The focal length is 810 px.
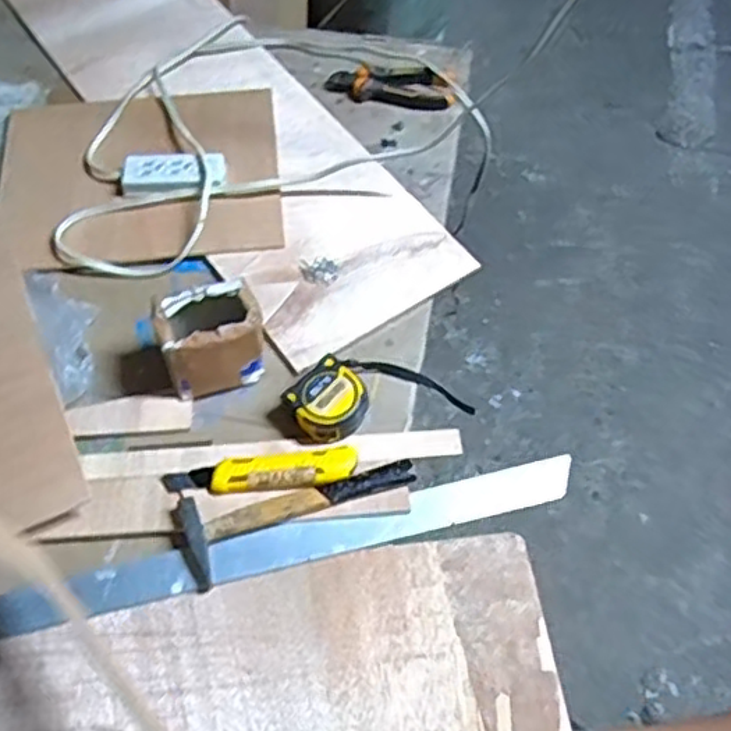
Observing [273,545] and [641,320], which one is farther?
[641,320]

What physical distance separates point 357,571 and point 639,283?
1.34m

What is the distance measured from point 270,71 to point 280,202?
22.0 cm

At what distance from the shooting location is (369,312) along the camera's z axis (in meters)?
0.82

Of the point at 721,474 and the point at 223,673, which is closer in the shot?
the point at 223,673

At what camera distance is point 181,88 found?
97.0 centimetres

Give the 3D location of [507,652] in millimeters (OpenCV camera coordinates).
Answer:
(114, 232, 659)

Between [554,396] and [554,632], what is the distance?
486 mm

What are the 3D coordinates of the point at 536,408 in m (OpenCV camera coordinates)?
(0.354, 0.089, 1.684)

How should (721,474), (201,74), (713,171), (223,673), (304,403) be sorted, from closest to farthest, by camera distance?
(223,673), (304,403), (201,74), (721,474), (713,171)

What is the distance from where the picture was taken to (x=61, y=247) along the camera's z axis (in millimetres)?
834

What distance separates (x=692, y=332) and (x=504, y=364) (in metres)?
0.42

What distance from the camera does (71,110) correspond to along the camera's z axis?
0.95 m

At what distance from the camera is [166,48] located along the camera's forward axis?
3.421ft

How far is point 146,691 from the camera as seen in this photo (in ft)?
2.07

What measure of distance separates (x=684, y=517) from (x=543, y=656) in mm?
1019

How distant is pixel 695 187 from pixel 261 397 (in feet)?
5.30

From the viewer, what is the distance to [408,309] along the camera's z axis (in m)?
0.83

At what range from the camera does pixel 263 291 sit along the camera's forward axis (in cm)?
82.8

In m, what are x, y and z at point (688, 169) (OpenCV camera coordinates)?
(0.810, -0.494, 2.051)

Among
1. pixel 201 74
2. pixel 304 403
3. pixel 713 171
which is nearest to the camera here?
pixel 304 403

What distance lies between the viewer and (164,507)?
2.308 feet

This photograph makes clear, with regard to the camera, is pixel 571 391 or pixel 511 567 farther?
pixel 571 391
